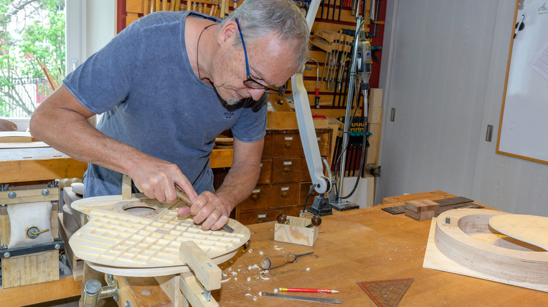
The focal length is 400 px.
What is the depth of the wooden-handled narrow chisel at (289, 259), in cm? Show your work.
Edge pixels: (260, 264), (312, 253)
Physical size ≈ 17.3 cm
Apparent size = √((312 − 260)² + (264 − 253)²) = 53 px
Depth = focal length × physical size / apparent size = 400 × 17.3 / 53 = 130.6 cm
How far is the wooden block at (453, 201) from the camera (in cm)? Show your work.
Edge pixels: (433, 200), (473, 201)
Physical size ≈ 20.9 cm
Apparent size = √((473 − 433)² + (201 − 200)²) = 40 px
Depth = focal length × physical size / apparent size = 400 × 20.9 / 40 = 209.0 cm
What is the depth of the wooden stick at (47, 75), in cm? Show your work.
Edge pixels: (36, 57), (55, 89)
Physical size ≈ 24.9 cm
Apparent size = √((55 − 36)² + (89 − 57)²) = 37 px
Depth = focal length × physical size / apparent size = 400 × 24.9 / 37 = 269.2 cm
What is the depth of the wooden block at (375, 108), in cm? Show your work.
Edge pixels: (376, 88), (374, 123)
Physical size ≈ 40.7 cm
Apparent size = √((376 − 374)² + (123 − 88)²) = 35 px
Depth = focal length × physical size / apparent size = 400 × 40.7 / 35 = 465.1 cm
